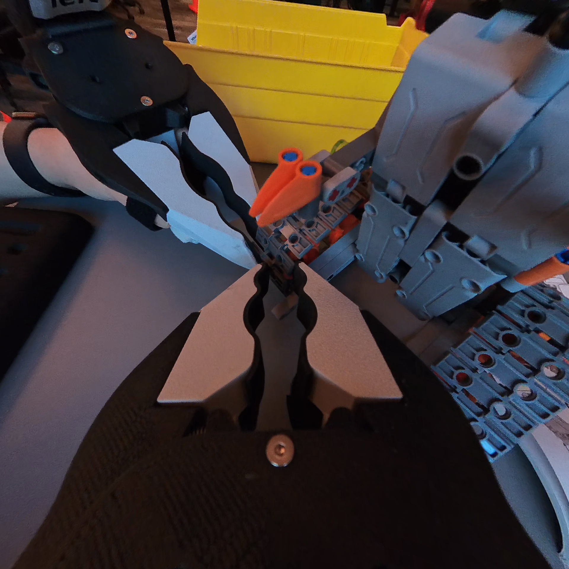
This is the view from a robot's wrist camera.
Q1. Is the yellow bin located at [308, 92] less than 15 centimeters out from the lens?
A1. no

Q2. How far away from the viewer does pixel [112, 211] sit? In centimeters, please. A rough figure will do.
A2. 23

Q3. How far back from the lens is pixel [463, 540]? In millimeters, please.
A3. 39

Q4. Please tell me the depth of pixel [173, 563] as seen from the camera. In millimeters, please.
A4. 37

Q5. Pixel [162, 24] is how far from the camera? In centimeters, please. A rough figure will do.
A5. 267

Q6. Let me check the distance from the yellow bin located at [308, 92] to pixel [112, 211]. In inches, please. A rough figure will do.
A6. 9

